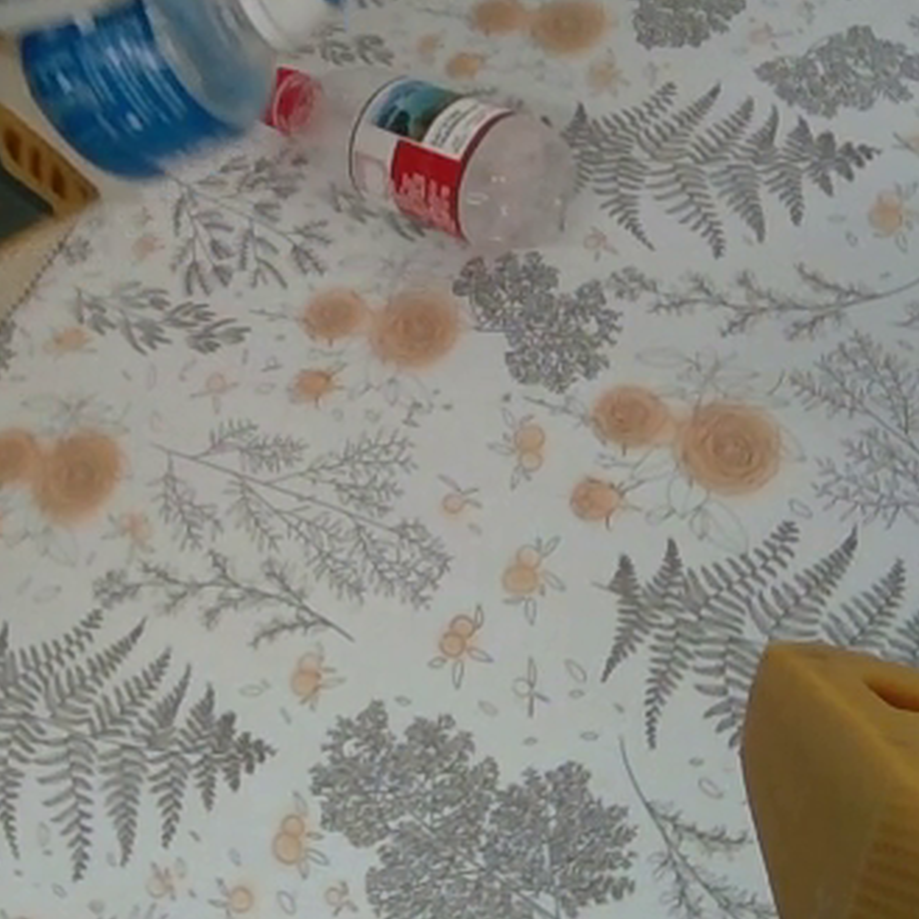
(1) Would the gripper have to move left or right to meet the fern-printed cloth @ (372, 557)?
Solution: right
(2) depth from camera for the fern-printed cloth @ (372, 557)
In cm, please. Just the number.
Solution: 45.9
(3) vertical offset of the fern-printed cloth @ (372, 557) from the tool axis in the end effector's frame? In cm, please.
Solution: 22.6 down
